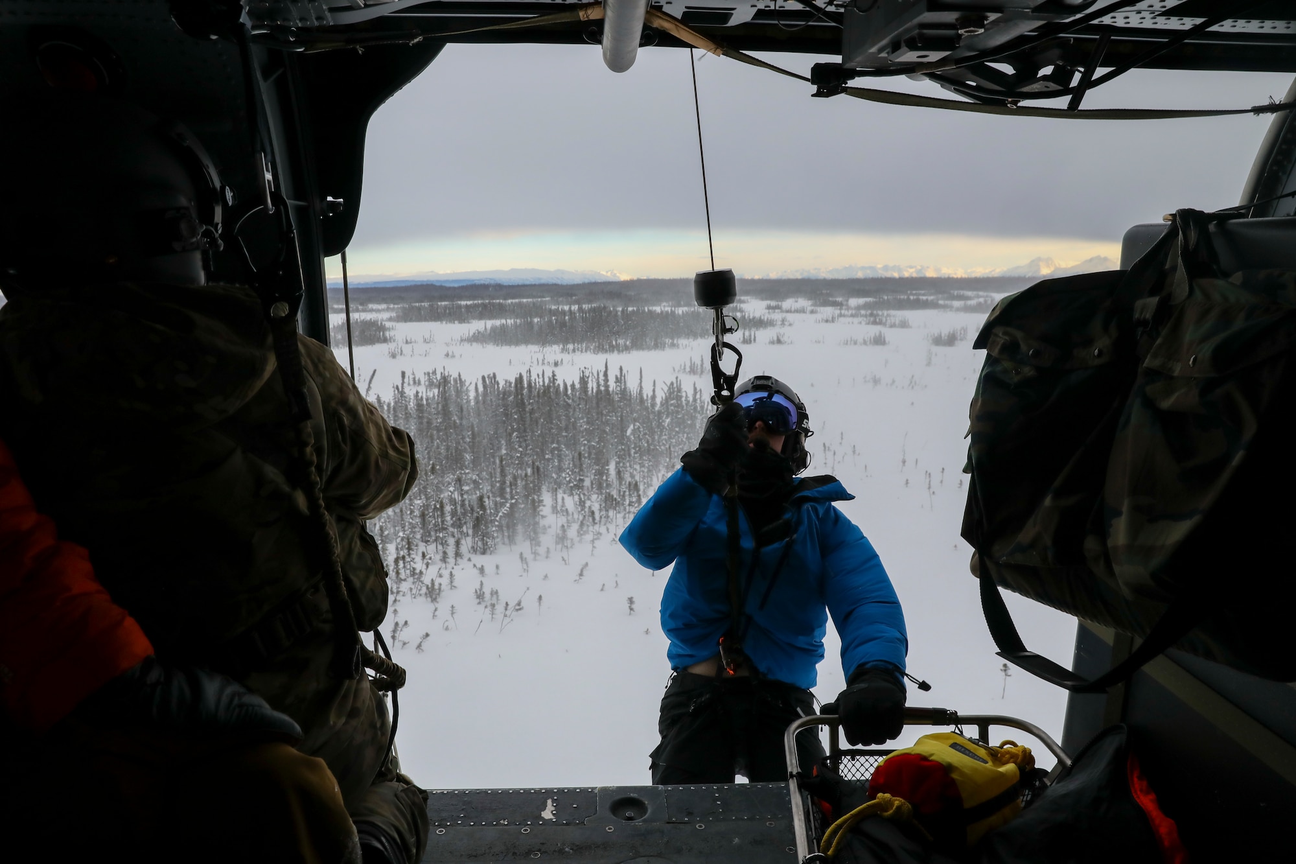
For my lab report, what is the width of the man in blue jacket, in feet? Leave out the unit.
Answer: 2.0
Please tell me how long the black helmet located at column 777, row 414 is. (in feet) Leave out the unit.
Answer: 0.9
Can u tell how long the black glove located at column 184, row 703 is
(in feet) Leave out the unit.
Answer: 0.9
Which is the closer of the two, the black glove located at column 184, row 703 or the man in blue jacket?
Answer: black glove
